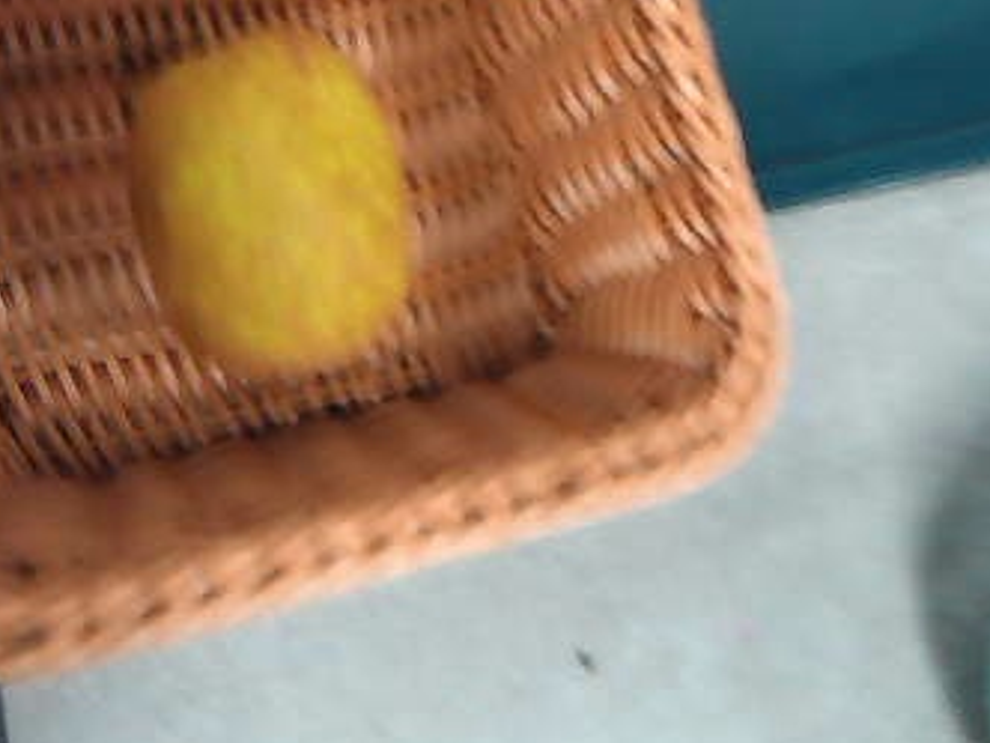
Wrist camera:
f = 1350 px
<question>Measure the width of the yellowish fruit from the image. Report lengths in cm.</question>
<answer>Approximately 5.4 centimetres.</answer>
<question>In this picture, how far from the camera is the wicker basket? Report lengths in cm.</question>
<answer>Maybe 29.7 centimetres.</answer>
